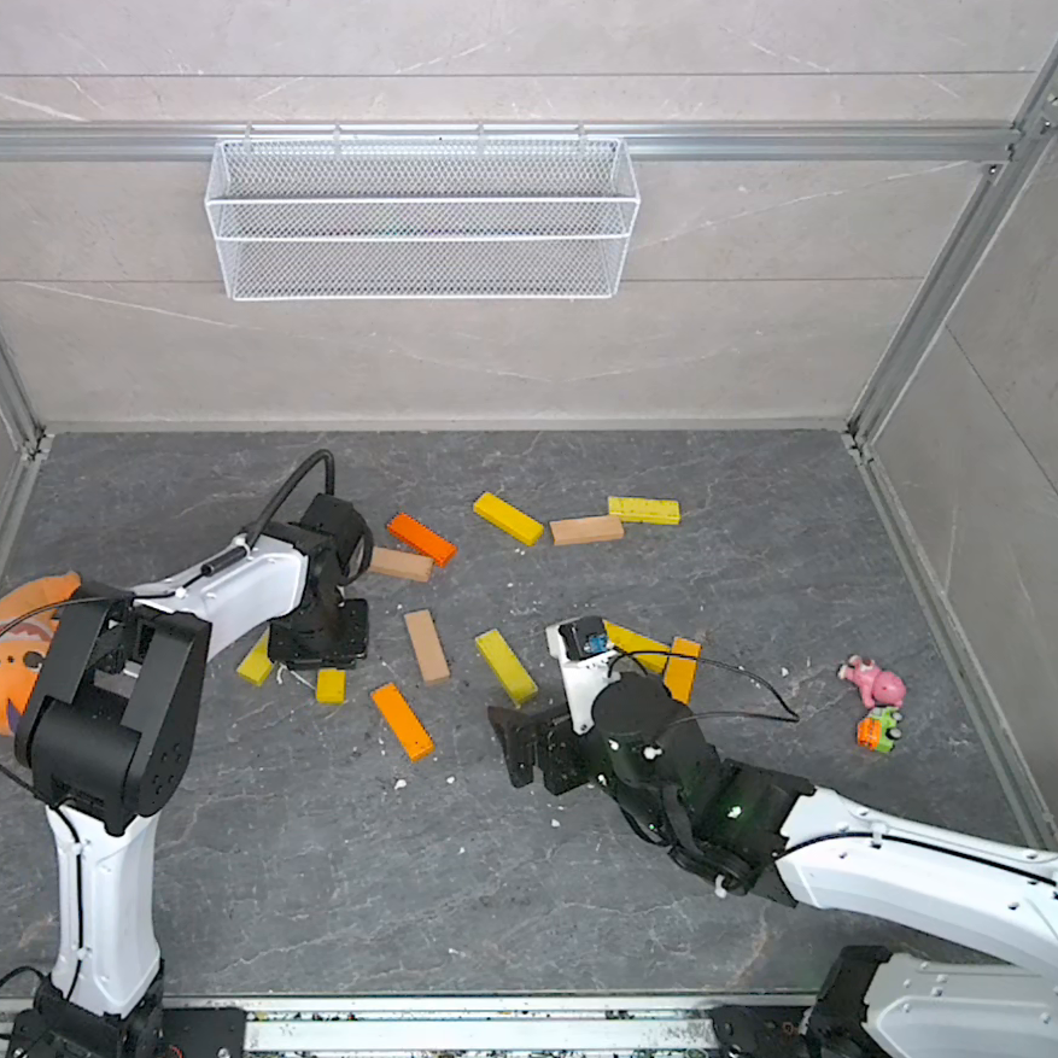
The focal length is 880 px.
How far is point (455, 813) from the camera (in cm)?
89.3
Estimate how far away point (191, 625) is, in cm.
55.6
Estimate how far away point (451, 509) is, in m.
1.144
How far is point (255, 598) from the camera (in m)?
0.658
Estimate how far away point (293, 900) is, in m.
0.835
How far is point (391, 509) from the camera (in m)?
1.145
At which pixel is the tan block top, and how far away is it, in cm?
(597, 526), 112.0 cm
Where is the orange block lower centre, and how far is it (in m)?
(409, 730), 0.937 m
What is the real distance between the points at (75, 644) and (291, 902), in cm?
41.5
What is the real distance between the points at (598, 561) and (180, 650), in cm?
67.3
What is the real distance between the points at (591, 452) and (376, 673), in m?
0.446
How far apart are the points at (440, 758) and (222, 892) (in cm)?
25.0
